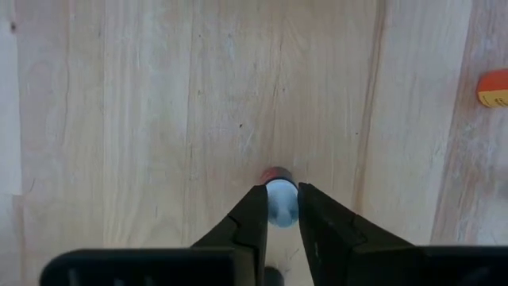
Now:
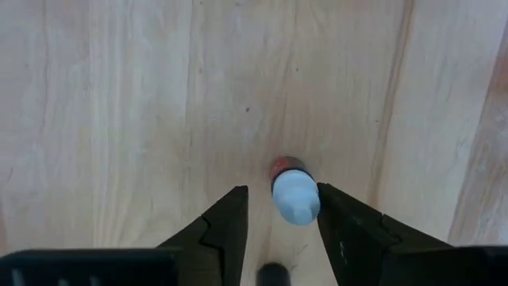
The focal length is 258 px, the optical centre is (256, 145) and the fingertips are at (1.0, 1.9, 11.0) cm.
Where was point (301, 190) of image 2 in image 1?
[284, 196]
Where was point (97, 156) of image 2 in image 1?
[108, 168]
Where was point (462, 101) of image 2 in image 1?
[432, 114]
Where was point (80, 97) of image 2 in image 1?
[95, 117]
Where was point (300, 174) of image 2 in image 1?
[284, 183]
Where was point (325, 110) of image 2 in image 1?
[310, 124]
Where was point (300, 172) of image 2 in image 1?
[284, 181]
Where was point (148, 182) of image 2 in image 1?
[153, 191]
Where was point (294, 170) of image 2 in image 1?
[279, 180]
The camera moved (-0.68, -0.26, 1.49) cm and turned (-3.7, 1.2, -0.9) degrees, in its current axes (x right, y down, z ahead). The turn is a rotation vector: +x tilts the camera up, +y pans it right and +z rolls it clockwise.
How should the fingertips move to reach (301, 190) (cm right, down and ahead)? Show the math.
In image 1: (284, 196)
Lens distortion: small
Without the rotation = (284, 196) rotated by (3.7, -1.2, 0.9) degrees = (278, 179)
Shift in x = 278 - 301 = -23 px
Pixels from centre = 278 - 256 = 22 px
Depth = (focal length * move right - pixels from centre * move ahead) / shift = (258 * (-0.68) - 22 * 1.49) / (-23) = (-175.44 - 32.78) / (-23) = -208.22 / (-23) = 9.1 cm
Right of the camera = (x - centre x) * depth / focal length = (301 - 256) * 9.1 / 258 = 1.6 cm
Down from the camera = (y - centre y) * depth / focal length = (190 - 145) * 9.1 / 258 = 1.6 cm
Offset = (right, down, depth) - fingertips = (1.6, 1.6, 9.1) - (1.0, 1.9, 11.0) = (0.6, -0.3, -1.9) cm
If I closed now, would that point be between the fingertips? yes
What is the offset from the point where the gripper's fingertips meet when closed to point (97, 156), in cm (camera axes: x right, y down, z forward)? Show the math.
In image 1: (108, 168)
Lens distortion: small
Without the rotation = (108, 168) rotated by (3.7, -1.2, 0.9) degrees = (101, 149)
Shift in y = 149 - 156 = -7 px, too small to triangulate
Estimated depth ≈ 12.7 cm
Right of the camera = (x - centre x) * depth / focal length = (97 - 256) * 12.7 / 258 = -7.8 cm
Down from the camera = (y - centre y) * depth / focal length = (156 - 145) * 12.7 / 258 = 0.5 cm
Offset = (right, down, depth) - fingertips = (-7.8, 0.5, 12.7) - (1.0, 1.9, 11.0) = (-8.8, -1.4, 1.7) cm
If I closed now, would that point be between the fingertips? no
